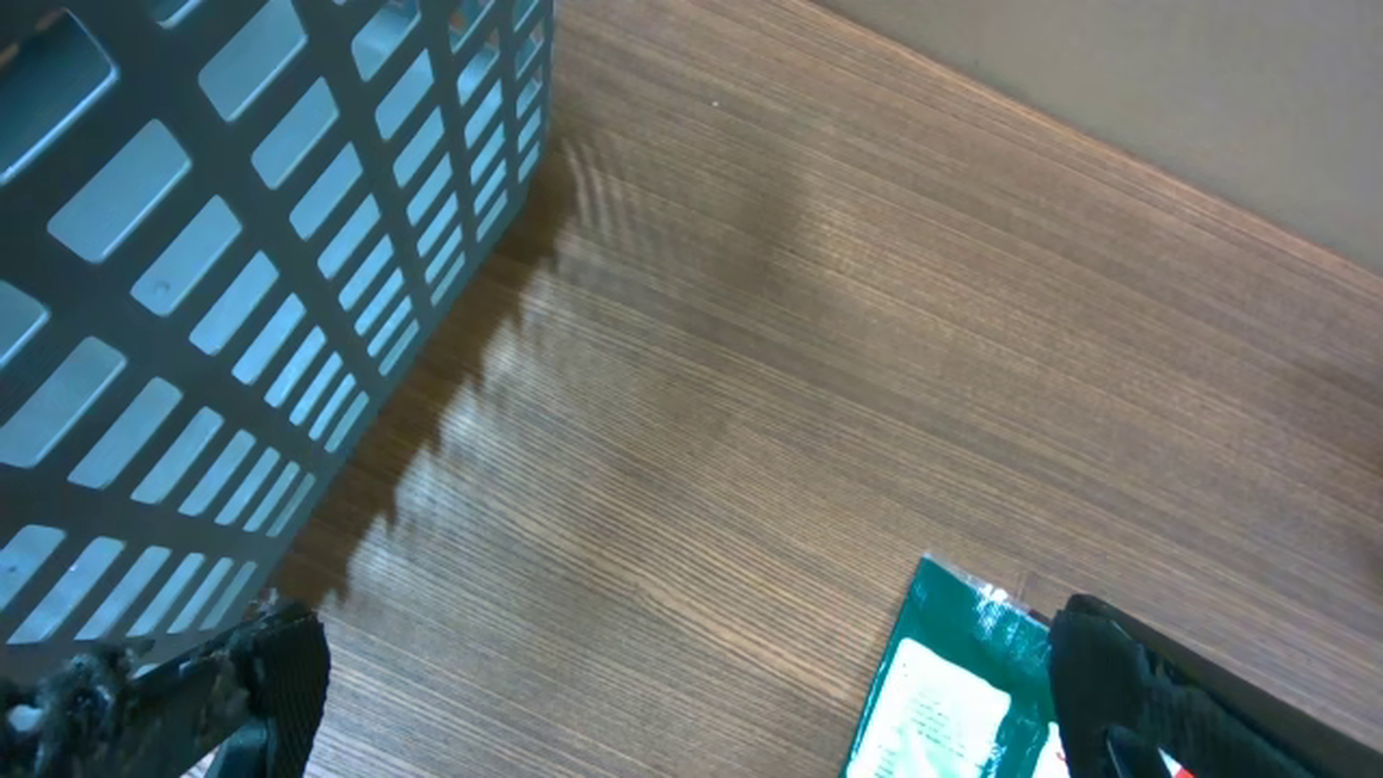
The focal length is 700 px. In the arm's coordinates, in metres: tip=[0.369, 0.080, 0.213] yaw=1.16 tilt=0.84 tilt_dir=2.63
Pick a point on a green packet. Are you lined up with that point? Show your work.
Green packet: at (958, 716)
Where the gripper would land, going straight down: (631, 657)
Offset right in the picture ~ 0.142 m
Offset up in the picture ~ -0.022 m
Picture right, in the arm's axes = (cos(yaw), sin(yaw)) = (cos(1.16), sin(1.16)) = (0.399, 0.917)
Picture up, in the arm's axes = (-sin(yaw), cos(yaw)) = (-0.917, 0.399)
Move = offset right * picture right + offset up * picture up = 0.142 * (0.399, 0.917) + (-0.022) * (-0.917, 0.399) = (0.077, 0.121) m
Target = tip + move = (0.369, 0.080) + (0.077, 0.121) = (0.446, 0.201) m
Distance to move = sqrt(0.077**2 + 0.121**2) = 0.143 m
Lined up (within 0.02 m)? 0.143 >= 0.02, so no
